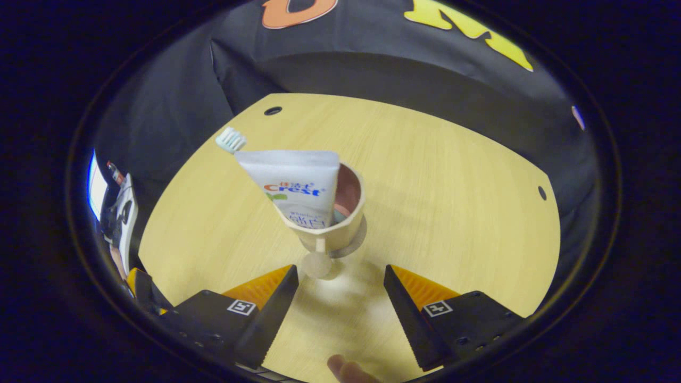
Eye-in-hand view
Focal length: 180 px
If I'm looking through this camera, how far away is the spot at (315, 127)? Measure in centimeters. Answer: Approx. 33.0cm.
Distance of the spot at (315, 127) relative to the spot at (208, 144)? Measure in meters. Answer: Approx. 0.311m.
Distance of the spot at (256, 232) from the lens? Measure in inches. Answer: Approx. 8.5in.
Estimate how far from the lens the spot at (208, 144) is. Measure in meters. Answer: Approx. 0.335m.
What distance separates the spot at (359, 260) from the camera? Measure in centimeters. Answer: Approx. 19.6cm.
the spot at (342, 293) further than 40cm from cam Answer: No.
